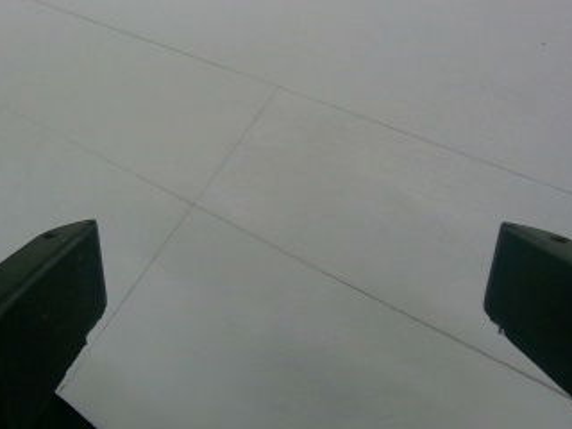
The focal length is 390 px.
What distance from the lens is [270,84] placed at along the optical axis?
242 mm

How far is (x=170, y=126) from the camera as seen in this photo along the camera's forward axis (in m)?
0.232

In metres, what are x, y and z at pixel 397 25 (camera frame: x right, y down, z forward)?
(0.072, -0.123, 0.258)

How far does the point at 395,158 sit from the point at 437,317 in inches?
3.33

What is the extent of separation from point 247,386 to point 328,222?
8.6cm

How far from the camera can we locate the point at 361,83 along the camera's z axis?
0.781 ft

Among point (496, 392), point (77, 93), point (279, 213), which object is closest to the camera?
point (496, 392)

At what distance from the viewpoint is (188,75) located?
0.249 metres

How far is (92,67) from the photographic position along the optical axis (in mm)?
259

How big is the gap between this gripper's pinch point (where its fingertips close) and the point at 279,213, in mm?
90

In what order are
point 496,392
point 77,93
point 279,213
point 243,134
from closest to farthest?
point 496,392, point 279,213, point 243,134, point 77,93

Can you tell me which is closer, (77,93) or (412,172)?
(412,172)

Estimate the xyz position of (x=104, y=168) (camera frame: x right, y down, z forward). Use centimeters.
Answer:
(-10.7, -2.7, 22.1)

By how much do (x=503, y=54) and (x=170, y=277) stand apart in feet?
0.762

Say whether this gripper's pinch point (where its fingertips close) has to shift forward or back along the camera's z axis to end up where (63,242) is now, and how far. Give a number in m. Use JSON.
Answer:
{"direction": "back", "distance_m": 0.035}

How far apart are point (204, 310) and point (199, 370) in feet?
0.089

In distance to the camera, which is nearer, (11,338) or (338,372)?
(11,338)

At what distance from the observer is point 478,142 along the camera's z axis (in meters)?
0.215

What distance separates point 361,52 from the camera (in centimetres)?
24.9

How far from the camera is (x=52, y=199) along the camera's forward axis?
0.700ft

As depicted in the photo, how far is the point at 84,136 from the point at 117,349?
0.438 ft

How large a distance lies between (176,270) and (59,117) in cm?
13.8

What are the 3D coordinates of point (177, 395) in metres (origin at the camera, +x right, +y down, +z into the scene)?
(-0.047, 0.079, 0.166)

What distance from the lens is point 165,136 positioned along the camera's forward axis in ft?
0.750

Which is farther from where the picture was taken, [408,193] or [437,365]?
[408,193]

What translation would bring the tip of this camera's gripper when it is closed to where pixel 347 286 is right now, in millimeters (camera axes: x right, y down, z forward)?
(28, 27, 71)

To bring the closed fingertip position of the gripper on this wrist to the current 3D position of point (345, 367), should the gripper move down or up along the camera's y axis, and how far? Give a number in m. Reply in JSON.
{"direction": "down", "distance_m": 0.059}
